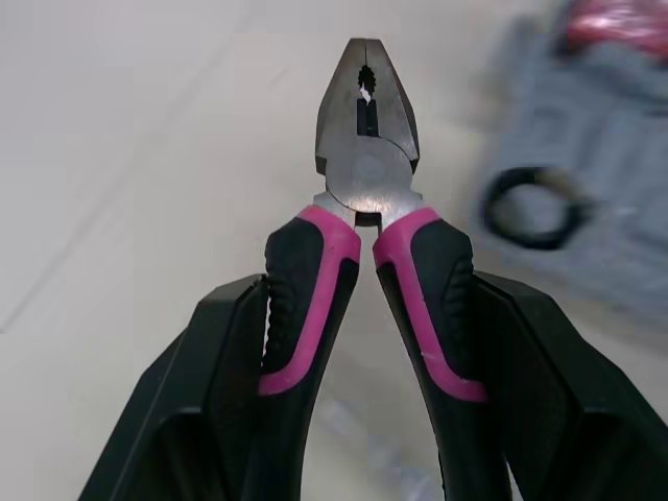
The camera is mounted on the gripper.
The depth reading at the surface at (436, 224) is 9.1 centimetres.
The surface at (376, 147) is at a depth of 10.7 centimetres.
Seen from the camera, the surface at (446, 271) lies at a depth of 8.4 centimetres.
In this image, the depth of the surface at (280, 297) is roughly 8.5 centimetres.
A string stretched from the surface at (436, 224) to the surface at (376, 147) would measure 2.9 centimetres.
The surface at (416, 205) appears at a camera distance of 9.7 centimetres.
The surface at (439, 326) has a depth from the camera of 8.0 centimetres.
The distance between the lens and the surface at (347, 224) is 9.5 centimetres.
